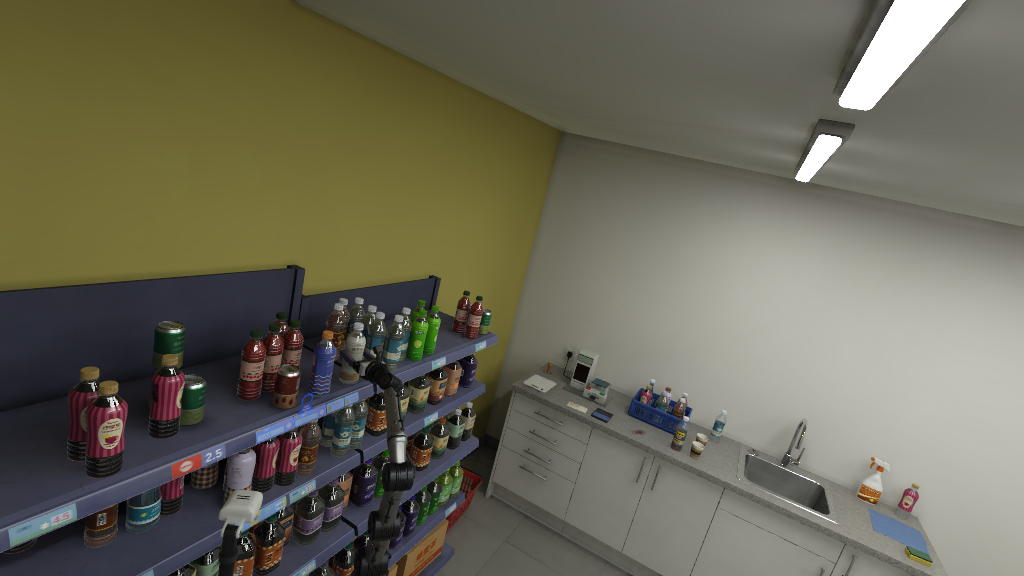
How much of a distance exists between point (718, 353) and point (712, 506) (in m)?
0.954

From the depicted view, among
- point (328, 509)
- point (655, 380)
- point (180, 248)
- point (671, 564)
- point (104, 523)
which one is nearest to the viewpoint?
point (104, 523)

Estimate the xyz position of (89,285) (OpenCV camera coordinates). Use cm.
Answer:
(-108.4, -0.6, 127.2)

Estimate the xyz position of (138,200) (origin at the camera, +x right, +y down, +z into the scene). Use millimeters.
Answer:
(-1018, -239, 1352)

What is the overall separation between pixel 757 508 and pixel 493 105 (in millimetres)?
2637

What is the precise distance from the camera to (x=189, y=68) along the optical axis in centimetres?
135.8

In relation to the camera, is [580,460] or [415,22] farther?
[580,460]

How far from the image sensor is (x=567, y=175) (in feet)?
11.864

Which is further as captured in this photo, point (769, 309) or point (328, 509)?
point (769, 309)

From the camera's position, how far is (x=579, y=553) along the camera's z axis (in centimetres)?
322.7

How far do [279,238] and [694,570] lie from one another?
2875mm

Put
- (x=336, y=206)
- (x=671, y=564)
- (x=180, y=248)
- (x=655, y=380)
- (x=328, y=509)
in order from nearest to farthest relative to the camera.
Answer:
(x=180, y=248)
(x=328, y=509)
(x=336, y=206)
(x=671, y=564)
(x=655, y=380)

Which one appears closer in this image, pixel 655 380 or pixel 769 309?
pixel 769 309

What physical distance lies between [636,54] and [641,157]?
2265 millimetres

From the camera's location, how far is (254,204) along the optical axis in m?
1.657

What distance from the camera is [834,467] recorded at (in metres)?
3.037

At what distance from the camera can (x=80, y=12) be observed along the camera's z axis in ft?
3.702

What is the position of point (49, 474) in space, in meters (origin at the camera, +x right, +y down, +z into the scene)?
(-0.972, 0.392, 1.043)

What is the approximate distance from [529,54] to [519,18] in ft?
1.114

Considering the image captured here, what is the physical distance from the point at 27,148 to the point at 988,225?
3.888 metres

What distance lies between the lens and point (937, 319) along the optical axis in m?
2.737

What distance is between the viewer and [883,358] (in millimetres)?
2867

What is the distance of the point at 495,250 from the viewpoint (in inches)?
129.16
